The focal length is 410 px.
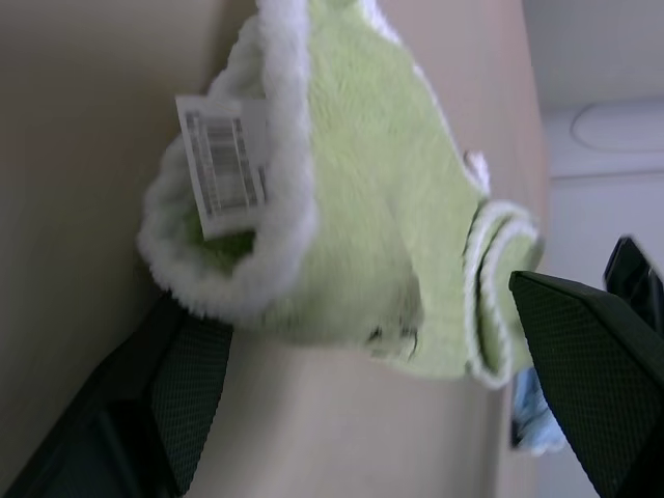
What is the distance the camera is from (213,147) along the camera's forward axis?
0.231 ft

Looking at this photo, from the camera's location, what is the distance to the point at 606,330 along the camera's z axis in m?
0.067

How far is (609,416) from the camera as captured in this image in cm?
6.6

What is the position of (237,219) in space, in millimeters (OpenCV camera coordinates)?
(-16, -5, 69)

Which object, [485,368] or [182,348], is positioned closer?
[182,348]

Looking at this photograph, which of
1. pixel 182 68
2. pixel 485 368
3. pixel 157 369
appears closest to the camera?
pixel 157 369

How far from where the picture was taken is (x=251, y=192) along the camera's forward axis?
0.070 m

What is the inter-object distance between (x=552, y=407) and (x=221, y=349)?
7.1 centimetres

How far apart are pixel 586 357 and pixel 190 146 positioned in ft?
0.257

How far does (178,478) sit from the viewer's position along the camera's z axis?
64mm

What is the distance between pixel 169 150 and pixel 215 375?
0.044 metres

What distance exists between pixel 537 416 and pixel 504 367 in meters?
0.241

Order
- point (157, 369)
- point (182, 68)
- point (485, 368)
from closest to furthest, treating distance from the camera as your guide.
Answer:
point (157, 369) < point (182, 68) < point (485, 368)

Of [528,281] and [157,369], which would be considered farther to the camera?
[528,281]

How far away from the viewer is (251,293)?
6.5 centimetres

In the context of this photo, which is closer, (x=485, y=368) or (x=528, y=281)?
(x=528, y=281)

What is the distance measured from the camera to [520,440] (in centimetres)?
41.3

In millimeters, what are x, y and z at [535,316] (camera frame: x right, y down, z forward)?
(46, 15, 92)

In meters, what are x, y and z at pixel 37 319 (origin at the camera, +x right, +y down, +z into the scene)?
(-0.048, 0.011, 0.066)

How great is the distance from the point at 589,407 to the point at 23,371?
0.313ft

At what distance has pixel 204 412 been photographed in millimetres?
75

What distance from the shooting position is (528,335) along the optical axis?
0.097 m

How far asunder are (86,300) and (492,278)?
0.626 feet
